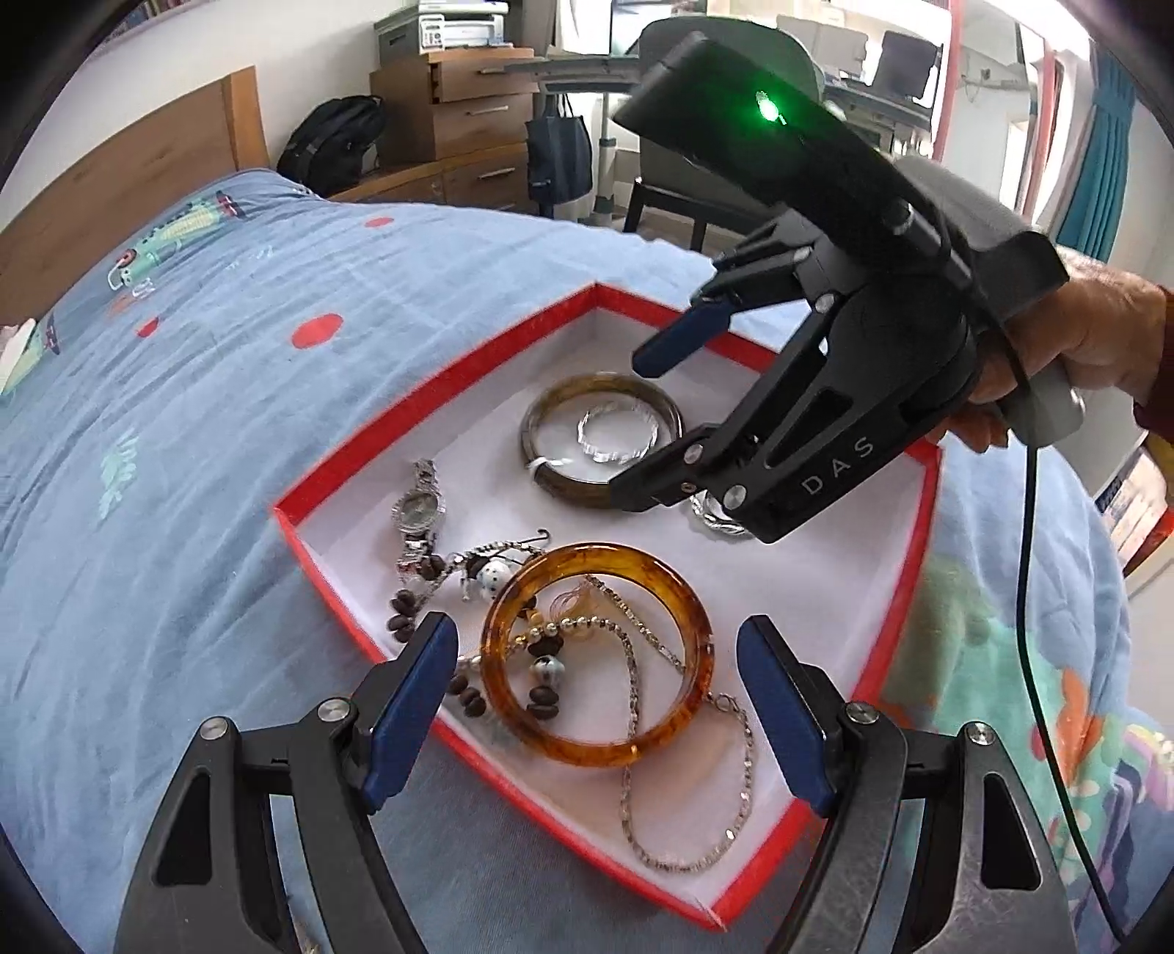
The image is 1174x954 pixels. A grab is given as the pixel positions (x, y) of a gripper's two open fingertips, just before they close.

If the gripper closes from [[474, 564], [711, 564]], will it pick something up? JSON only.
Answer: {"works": false, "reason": "slips"}

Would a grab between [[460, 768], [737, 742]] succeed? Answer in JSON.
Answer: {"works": false, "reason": "slips"}

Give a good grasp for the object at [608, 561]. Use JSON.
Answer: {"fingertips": [[466, 636], [731, 669]]}

